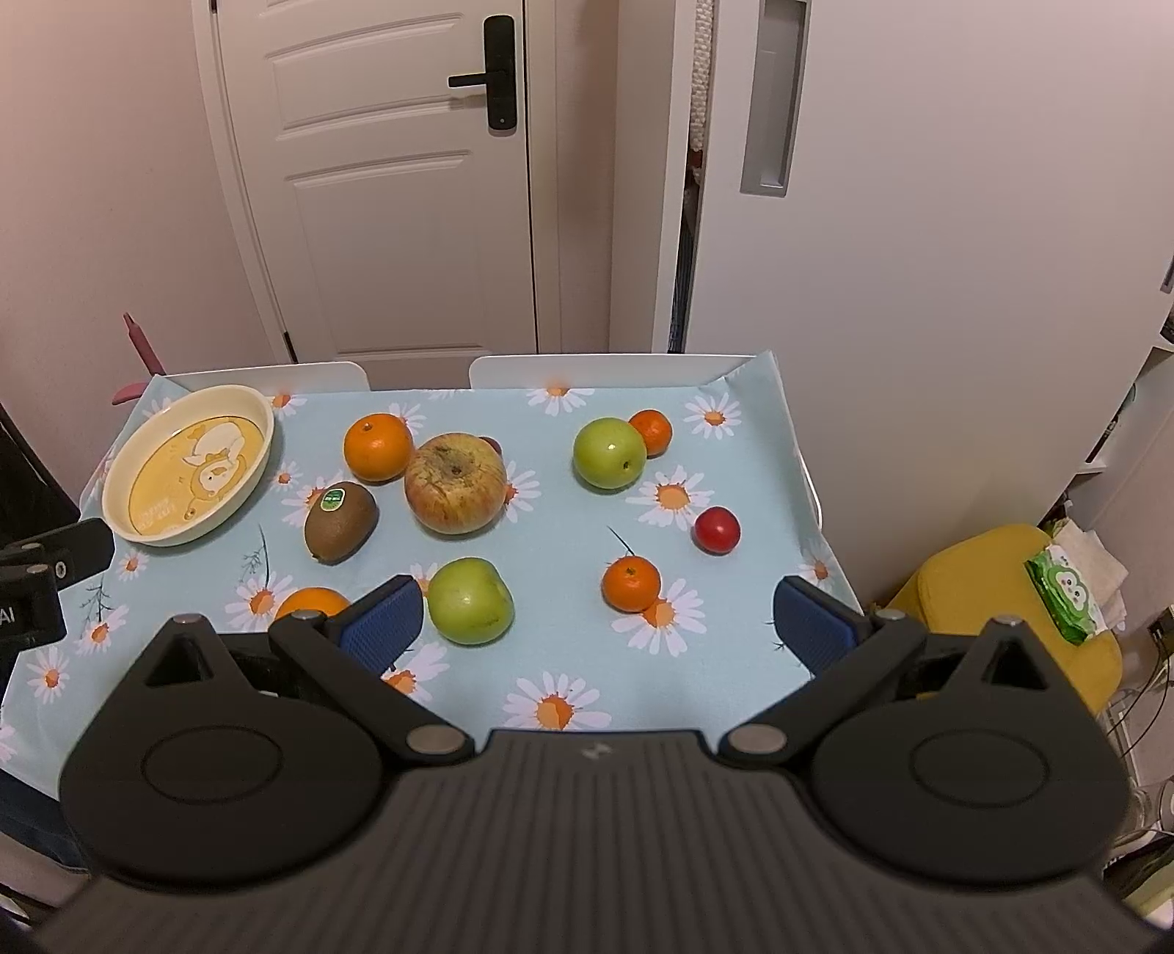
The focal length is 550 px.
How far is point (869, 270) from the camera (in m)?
0.510
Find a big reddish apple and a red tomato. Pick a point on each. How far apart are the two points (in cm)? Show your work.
Big reddish apple: pixel (456, 481), depth: about 36.3 cm
Red tomato: pixel (715, 529), depth: about 37.7 cm
Difference in the image plane: about 18.2 cm
Depth difference = 37.7 - 36.3 = 1.4 cm
Total distance = sqrt(difference in the image plane^2 + depth difference^2) = sqrt(18.2^2 + 1.4^2) = 18.3 cm
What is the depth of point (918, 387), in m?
0.626
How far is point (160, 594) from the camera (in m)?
0.337
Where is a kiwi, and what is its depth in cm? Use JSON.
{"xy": [340, 521], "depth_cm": 36.3}
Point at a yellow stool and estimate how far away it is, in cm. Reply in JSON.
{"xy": [1005, 587], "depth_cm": 69.6}
